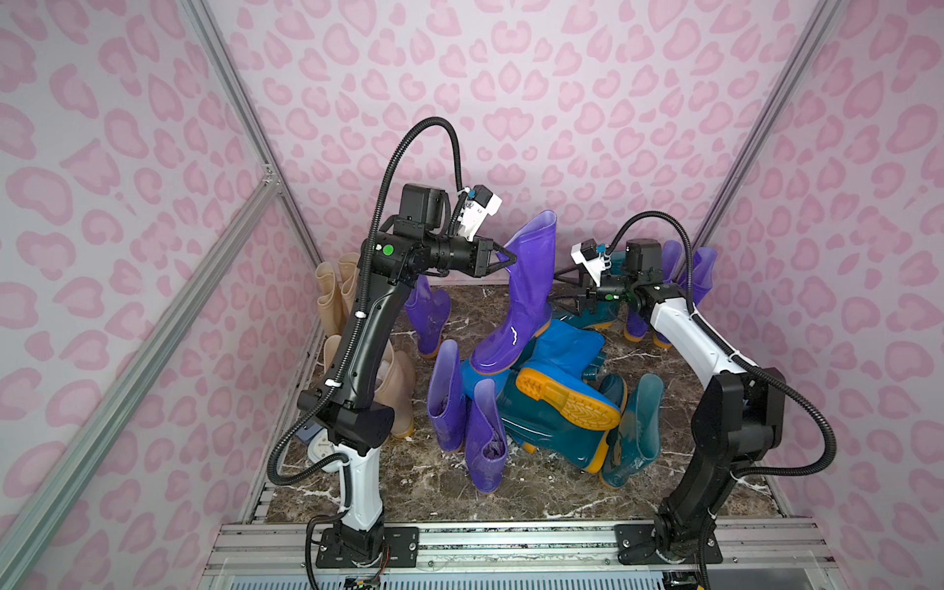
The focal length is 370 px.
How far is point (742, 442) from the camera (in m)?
0.491
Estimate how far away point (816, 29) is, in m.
0.719
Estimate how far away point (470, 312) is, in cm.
115.8
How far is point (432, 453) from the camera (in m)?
0.879
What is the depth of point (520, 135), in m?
0.913
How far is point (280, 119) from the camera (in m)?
0.870
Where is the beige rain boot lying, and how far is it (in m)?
(332, 342), 0.767 m
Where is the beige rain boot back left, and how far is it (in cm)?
(330, 301), 83.8 cm
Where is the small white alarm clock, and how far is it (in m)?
(320, 444), 0.867 m
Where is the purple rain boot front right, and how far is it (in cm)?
(485, 425), 65.0 cm
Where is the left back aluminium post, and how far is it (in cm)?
(201, 13), 69.7 cm
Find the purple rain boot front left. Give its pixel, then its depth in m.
(447, 406), 0.665 m
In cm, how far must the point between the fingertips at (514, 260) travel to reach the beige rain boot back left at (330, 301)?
44.4
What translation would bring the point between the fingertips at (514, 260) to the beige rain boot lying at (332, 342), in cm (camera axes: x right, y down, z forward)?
-37.3, 15.9, 9.1
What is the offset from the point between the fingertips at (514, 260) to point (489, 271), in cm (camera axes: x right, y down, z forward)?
-4.6, 2.5, -3.8
